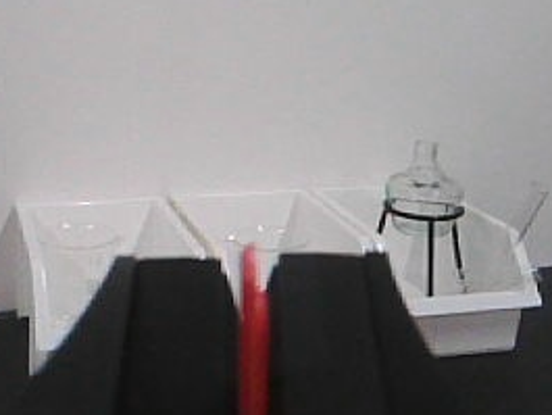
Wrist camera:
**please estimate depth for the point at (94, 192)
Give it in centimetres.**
106.4 centimeters.

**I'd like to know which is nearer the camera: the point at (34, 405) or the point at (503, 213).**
The point at (34, 405).

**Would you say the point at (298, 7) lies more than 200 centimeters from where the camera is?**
No.

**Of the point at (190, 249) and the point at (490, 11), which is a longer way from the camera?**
The point at (490, 11).

